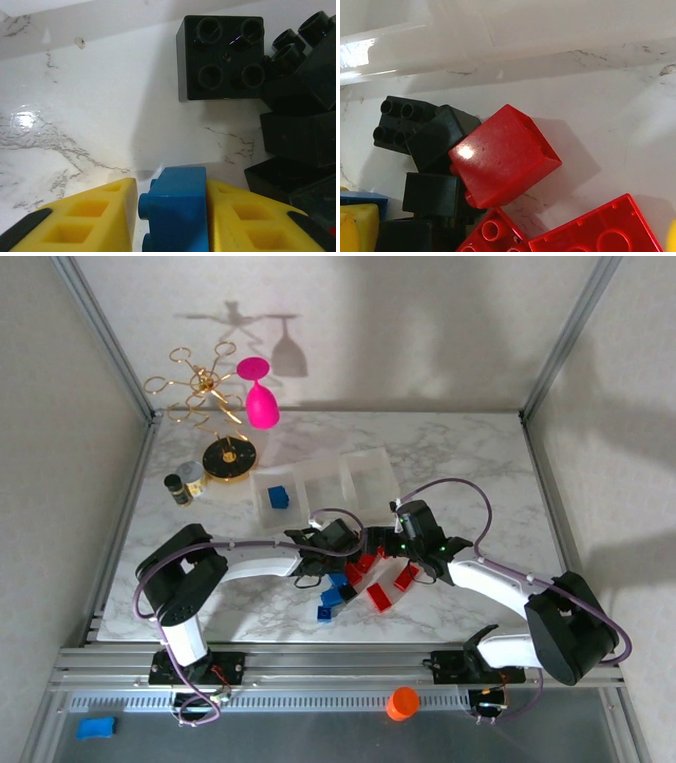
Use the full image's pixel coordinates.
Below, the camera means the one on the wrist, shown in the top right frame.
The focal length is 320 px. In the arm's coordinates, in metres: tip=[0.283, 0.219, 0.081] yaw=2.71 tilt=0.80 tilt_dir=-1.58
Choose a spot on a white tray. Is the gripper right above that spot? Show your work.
White tray: at (518, 21)
Going straight down, the gripper lands at: (554, 223)
Offset right in the image ≈ -0.009 m
Offset up in the image ≈ 0.088 m
Image right, in the arm's axes = (cos(yaw), sin(yaw)) = (cos(2.71), sin(2.71)) = (-0.908, 0.418)
Image up, in the arm's axes = (-sin(yaw), cos(yaw)) = (-0.418, -0.908)
Move = offset right × image right + offset up × image up = -0.009 × (-0.908, 0.418) + 0.088 × (-0.418, -0.908) = (-0.029, -0.084) m
Goal = tip + move = (0.283, 0.219) + (-0.029, -0.084) = (0.254, 0.135) m
Length of the move = √((-0.029)² + (-0.084)²) = 0.089 m
Lined up (within 0.02 m)? 0.089 ≥ 0.02, so no
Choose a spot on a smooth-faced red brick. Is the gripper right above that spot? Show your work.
Smooth-faced red brick: at (504, 155)
Going straight down, the gripper lands at: (554, 223)
Offset right in the image ≈ -0.019 m
Offset up in the image ≈ 0.029 m
Image right, in the arm's axes = (cos(yaw), sin(yaw)) = (cos(2.71), sin(2.71)) = (-0.908, 0.418)
Image up, in the arm's axes = (-sin(yaw), cos(yaw)) = (-0.418, -0.908)
Move = offset right × image right + offset up × image up = -0.019 × (-0.908, 0.418) + 0.029 × (-0.418, -0.908) = (0.005, -0.034) m
Goal = tip + move = (0.283, 0.219) + (0.005, -0.034) = (0.288, 0.185) m
Length of the move = √(0.005² + (-0.034)²) = 0.034 m
Lined up (within 0.02 m)? 0.034 ≥ 0.02, so no
